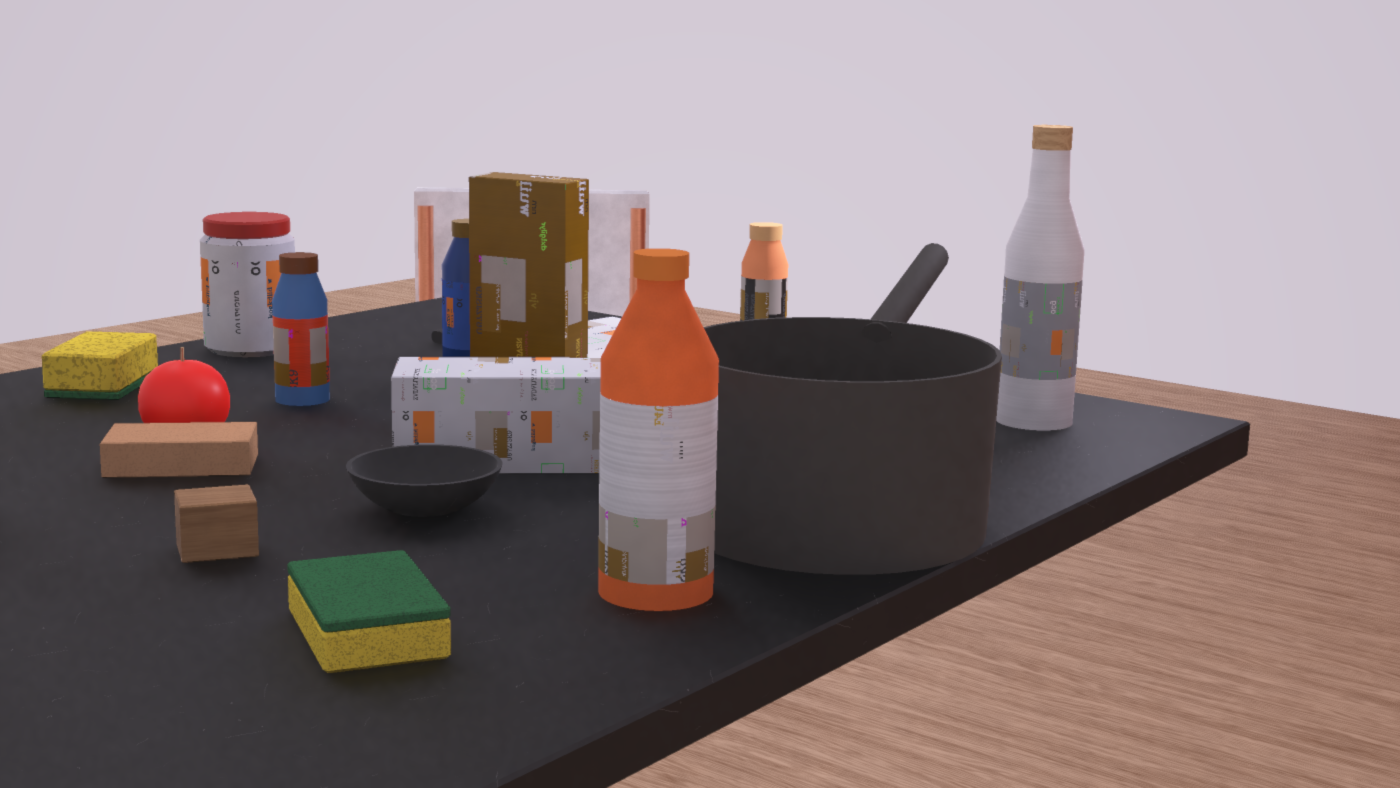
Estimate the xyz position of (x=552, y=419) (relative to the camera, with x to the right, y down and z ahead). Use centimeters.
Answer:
(-10.1, 1.7, 123.2)

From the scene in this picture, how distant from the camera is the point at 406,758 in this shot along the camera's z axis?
78.8 centimetres

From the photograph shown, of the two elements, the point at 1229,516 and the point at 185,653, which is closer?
the point at 185,653

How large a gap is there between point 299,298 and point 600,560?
19.98 inches

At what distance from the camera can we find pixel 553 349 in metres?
1.457

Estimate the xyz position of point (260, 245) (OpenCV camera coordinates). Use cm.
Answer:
(-38.2, -12.9, 156.6)

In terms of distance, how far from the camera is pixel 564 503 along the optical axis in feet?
3.846

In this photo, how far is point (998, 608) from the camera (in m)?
3.631

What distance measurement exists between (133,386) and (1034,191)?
2.401ft

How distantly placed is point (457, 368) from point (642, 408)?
12.76 inches

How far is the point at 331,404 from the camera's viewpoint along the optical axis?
1.424 metres

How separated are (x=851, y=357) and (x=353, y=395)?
0.455 meters

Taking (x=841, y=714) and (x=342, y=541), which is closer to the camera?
(x=342, y=541)

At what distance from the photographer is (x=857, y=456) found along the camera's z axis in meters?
1.027

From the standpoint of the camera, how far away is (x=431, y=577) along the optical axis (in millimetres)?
1023

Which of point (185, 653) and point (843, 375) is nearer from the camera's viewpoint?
point (185, 653)

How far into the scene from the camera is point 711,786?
280.3 centimetres
